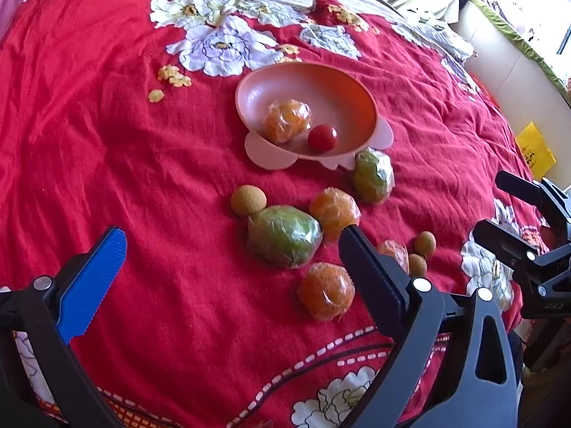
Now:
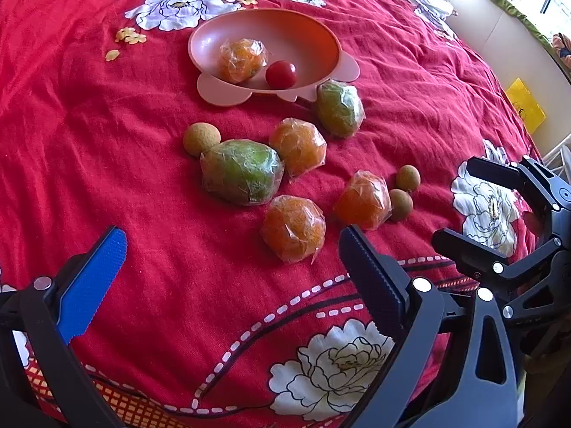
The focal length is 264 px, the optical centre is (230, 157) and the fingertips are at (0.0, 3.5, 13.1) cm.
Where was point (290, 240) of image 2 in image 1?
[325, 304]
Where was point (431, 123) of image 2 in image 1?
[451, 190]
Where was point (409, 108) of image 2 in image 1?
[432, 175]
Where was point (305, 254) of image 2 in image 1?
[335, 315]
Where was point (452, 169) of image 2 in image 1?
[464, 234]
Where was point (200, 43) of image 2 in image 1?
[247, 97]
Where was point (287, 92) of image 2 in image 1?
[328, 159]
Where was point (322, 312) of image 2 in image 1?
[342, 361]
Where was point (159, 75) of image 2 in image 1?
[205, 126]
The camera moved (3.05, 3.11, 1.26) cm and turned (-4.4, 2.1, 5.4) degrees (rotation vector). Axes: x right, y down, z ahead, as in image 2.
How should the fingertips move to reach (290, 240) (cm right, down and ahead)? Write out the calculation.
Match in image 1: (325, 304)
Lens distortion: too large to triangulate
Estimated depth ≈ 14.0 cm
Right of the camera ≈ 3.3 cm
Down from the camera ≈ 4.6 cm
From the fingertips = (right, down, depth) − fingertips = (3.3, 4.6, 14.0) − (0.0, 3.5, 13.1) = (3.3, 1.1, 0.9) cm
Between the fingers? maybe
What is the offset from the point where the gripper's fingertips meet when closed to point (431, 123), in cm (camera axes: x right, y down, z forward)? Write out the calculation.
Match in image 1: (451, 190)
Lens distortion: too large to triangulate
Estimated depth ≈ 21.1 cm
Right of the camera ≈ 20.6 cm
Down from the camera ≈ -3.4 cm
From the fingertips = (right, down, depth) − fingertips = (20.6, -3.4, 21.1) − (0.0, 3.5, 13.1) = (20.6, -6.9, 8.0) cm
Between the fingers? no
